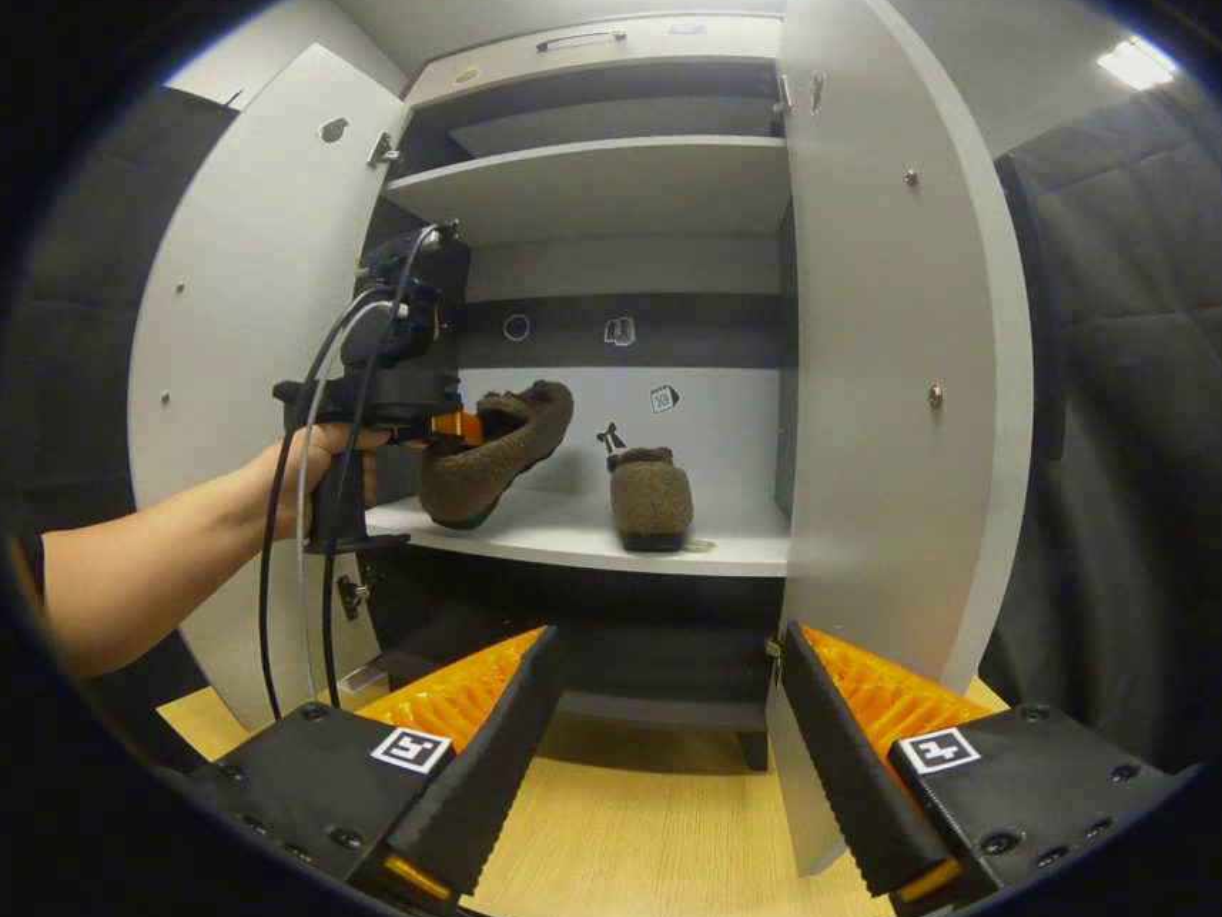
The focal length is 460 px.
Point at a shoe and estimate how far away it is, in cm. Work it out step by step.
Location: (650, 489)
Opposite edges: (612, 503), (691, 497)
Size in the image = √((691 - 612)² + (503 - 497)²) = 79 px
Physical size ≈ 7.1 cm
Depth = focal length · physical size / size in the image = 460 · 7.1 / 79 = 41.3 cm
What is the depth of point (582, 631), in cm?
53.3
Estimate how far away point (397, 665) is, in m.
0.388
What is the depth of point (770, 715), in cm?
35.0
